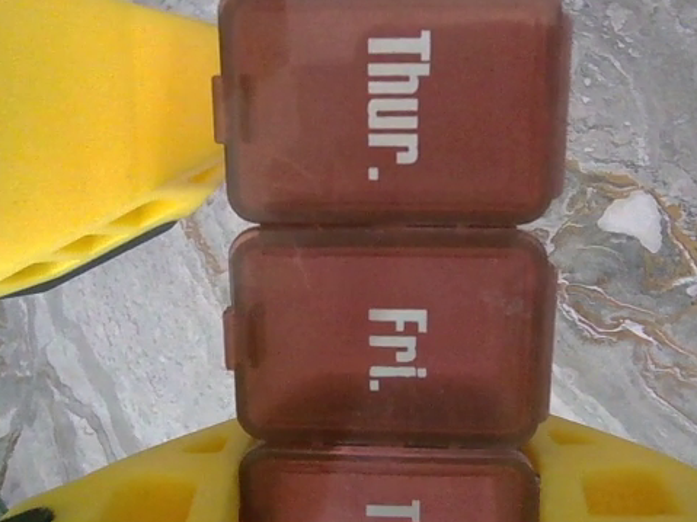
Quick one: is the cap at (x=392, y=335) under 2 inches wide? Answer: Yes
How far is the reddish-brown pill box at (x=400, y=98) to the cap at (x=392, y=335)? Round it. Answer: 1 inch
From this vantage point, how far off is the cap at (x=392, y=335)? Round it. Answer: 3 inches
